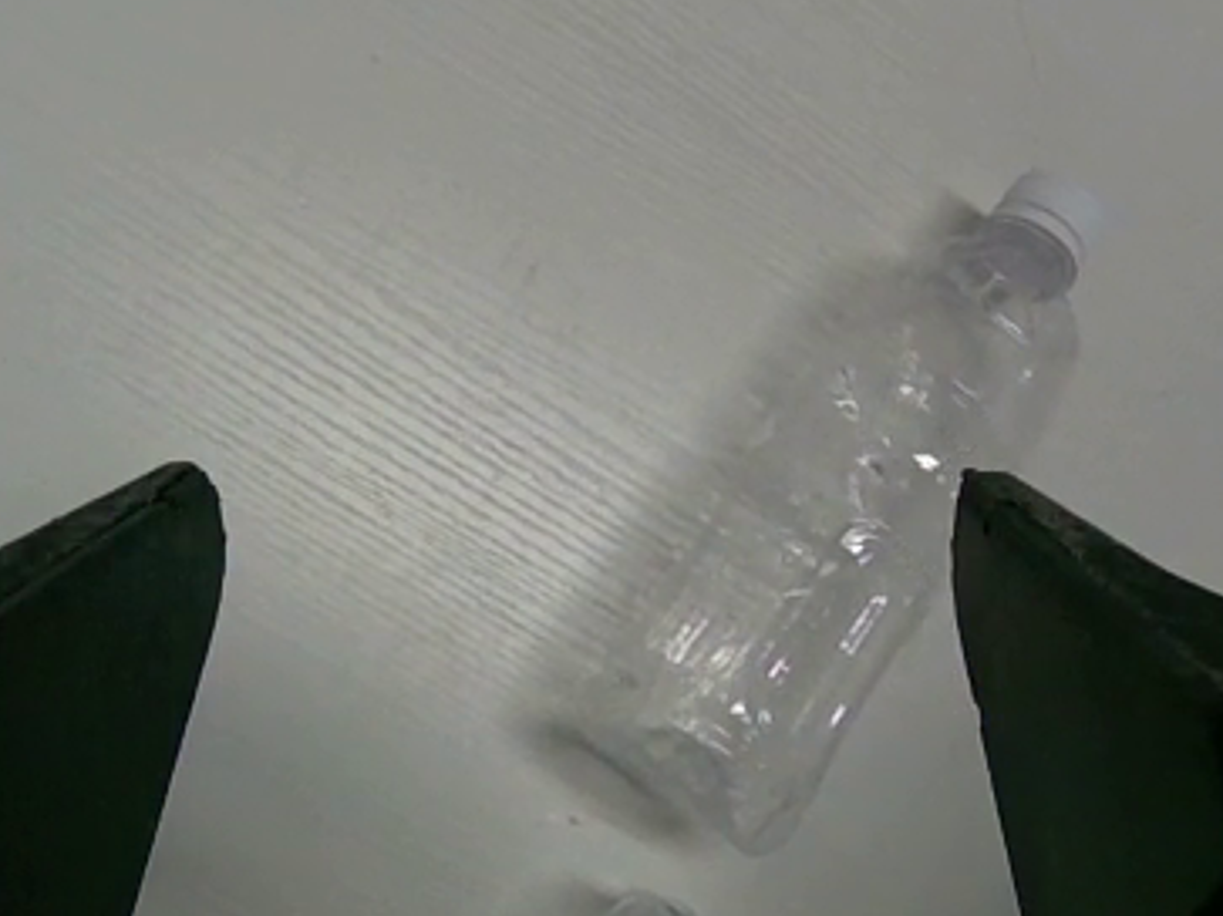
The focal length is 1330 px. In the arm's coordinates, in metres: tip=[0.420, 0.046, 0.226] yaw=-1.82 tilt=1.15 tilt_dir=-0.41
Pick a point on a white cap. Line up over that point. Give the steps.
White cap: at (1052, 203)
Going straight down, the gripper lands at: (333, 590)
Offset right in the picture ≈ 0.192 m
Offset up in the picture ≈ 0.113 m
Picture right, in the arm's axes = (cos(yaw), sin(yaw)) = (cos(-1.82), sin(-1.82)) = (-0.247, -0.969)
Picture up, in the arm's axes = (-sin(yaw), cos(yaw)) = (0.969, -0.247)
Move = offset right · picture right + offset up · picture up = 0.192 · (-0.247, -0.969) + 0.113 · (0.969, -0.247) = (0.062, -0.214) m
Target = tip + move = (0.420, 0.046) + (0.062, -0.214) = (0.482, -0.168) m
Distance to move = √(0.062² + (-0.214)²) = 0.223 m
Lined up to begin with (within 0.02 m)? 0.223 ≥ 0.02, so no
